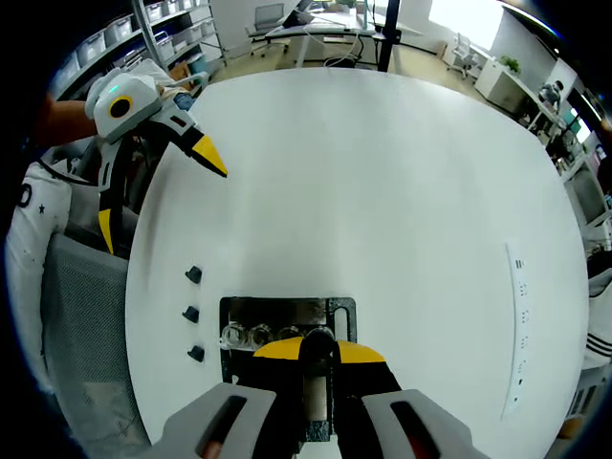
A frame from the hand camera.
Prompt: what depth is the point at (x=457, y=105) at
I need it in m. Leave out the unit.
Response: 0.319

Prompt: please estimate depth for the point at (x=350, y=177)
I need it in m. Leave out the unit.
Response: 0.241

Prompt: Could you estimate how far the point at (x=283, y=192) is from the camera? I need it in m. Leave out the unit.
Response: 0.236

